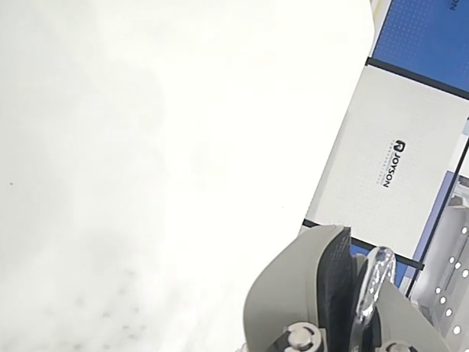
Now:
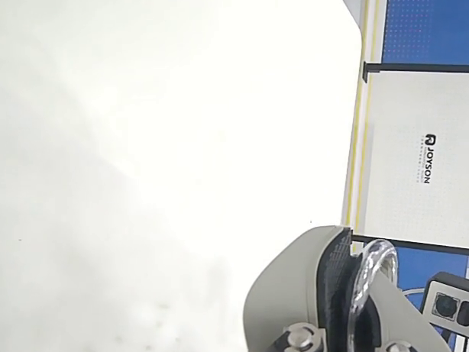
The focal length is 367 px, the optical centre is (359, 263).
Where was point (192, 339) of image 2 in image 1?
[148, 310]
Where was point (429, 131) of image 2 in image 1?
[400, 138]
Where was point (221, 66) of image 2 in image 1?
[251, 36]
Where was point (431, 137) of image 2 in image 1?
[400, 144]
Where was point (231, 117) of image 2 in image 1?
[245, 89]
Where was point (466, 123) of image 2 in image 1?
[435, 139]
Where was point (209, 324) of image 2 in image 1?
[168, 297]
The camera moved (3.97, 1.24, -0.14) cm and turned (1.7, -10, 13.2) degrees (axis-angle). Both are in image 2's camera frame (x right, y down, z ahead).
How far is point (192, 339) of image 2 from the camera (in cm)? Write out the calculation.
Match in image 1: (148, 310)
Lens distortion: small
With the camera's turn undone = (148, 310) rotated by (-1.7, 10, -13.2) degrees = (241, 354)
Shift in x = 241 − 192 = 49 px
Pixels from centre = 241 − 359 = -118 px
Depth = (focal length × move right − pixels from centre × move ahead) / shift = (367 × 3.97 − (-118) × (-0.14)) / 49 = (1456.99 − 16.52) / 49 = 1440.47 / 49 = 29.4 cm
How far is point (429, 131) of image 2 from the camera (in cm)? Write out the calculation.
Match in image 1: (400, 138)
Lens distortion: small
With the camera's turn undone = (400, 138) rotated by (-1.7, 10, -13.2) degrees = (436, 133)
Shift in x = 436 − 429 = 7 px, too small to triangulate
Estimated depth ≈ 288.7 cm
